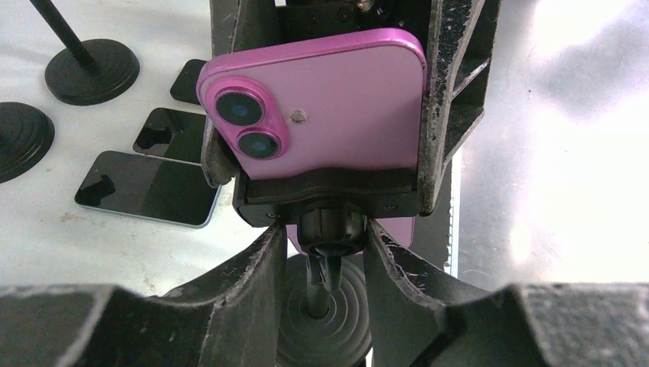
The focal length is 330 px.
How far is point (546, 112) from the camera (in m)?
0.43
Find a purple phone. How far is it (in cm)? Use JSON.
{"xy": [311, 102], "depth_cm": 10.2}
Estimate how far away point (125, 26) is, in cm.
49.3
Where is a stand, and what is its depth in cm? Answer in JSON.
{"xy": [93, 69], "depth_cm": 42.9}
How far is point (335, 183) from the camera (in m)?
0.12
